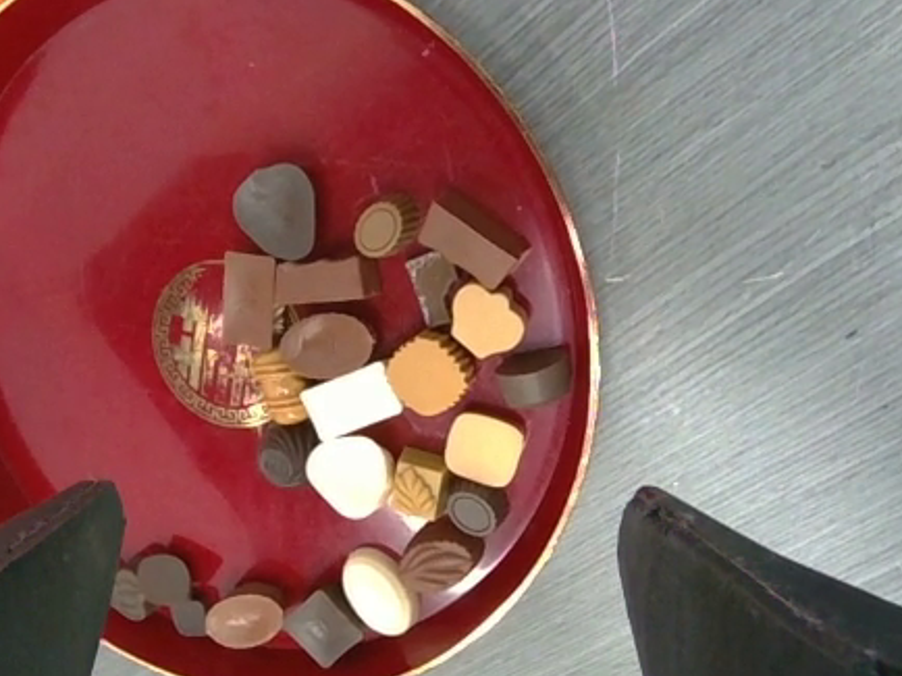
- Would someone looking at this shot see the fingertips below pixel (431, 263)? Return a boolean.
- True.
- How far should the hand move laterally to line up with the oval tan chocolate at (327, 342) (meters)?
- 0.016 m to the left or so.
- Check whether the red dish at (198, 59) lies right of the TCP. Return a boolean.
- false
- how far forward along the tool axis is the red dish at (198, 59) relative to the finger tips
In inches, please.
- 9.2 in along the approach axis.
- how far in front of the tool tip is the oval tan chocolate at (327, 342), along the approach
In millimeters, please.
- Close to 147 mm.
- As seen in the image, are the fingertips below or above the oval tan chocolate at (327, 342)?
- The fingertips appear below the oval tan chocolate at (327, 342) in the image.
